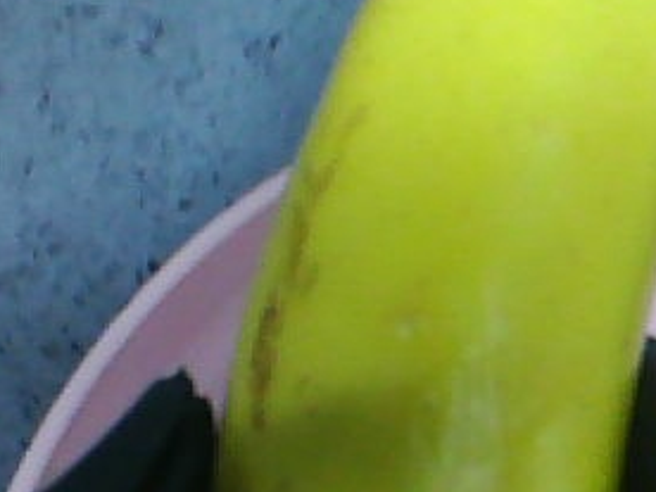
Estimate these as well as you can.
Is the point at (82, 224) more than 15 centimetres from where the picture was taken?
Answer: Yes.
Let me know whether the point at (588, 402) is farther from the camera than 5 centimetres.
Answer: Yes.
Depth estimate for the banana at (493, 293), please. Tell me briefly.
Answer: Estimated at 9.9 centimetres.
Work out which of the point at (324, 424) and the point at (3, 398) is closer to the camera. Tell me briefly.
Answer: It looks like the point at (324, 424) is nearer.
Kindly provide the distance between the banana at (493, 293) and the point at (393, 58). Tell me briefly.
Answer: Looks like 2.5 centimetres.
